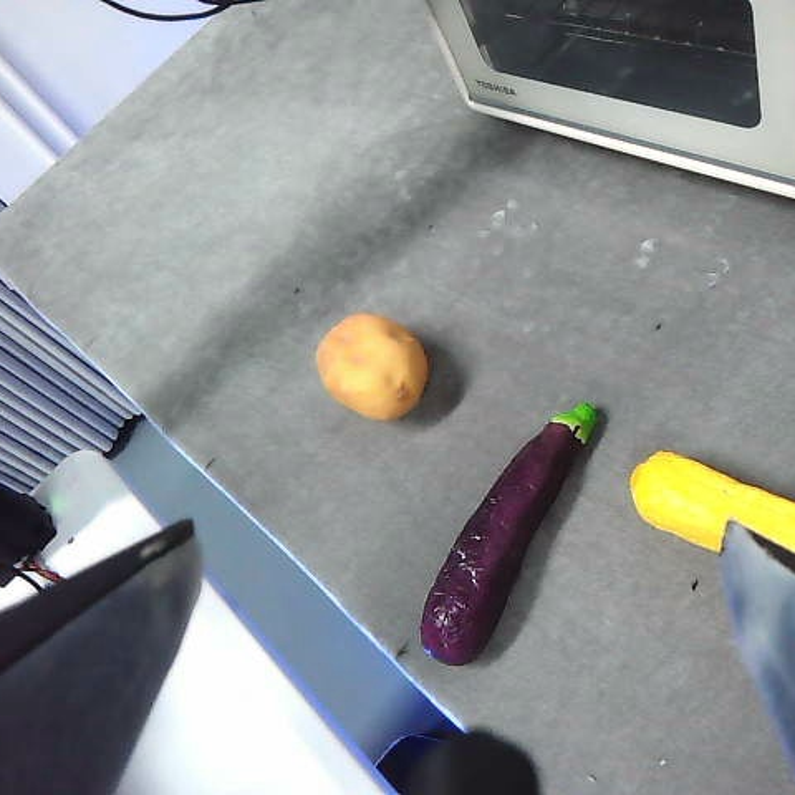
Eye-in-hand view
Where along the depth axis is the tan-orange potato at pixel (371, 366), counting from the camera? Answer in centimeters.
45.7 cm

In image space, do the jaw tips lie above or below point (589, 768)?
above

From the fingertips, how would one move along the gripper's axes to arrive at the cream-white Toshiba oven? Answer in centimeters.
right by 13.4 cm, then up by 8.7 cm, then forward by 34.4 cm

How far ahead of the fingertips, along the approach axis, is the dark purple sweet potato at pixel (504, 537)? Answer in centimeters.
22.4 cm

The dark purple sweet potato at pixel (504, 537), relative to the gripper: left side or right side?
right

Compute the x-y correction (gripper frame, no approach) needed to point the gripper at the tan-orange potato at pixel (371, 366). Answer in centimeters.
left by 5.6 cm, then down by 7.7 cm

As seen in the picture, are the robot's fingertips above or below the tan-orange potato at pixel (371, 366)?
below

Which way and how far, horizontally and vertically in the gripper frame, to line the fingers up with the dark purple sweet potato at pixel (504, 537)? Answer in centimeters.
right by 2.2 cm, then down by 14.0 cm

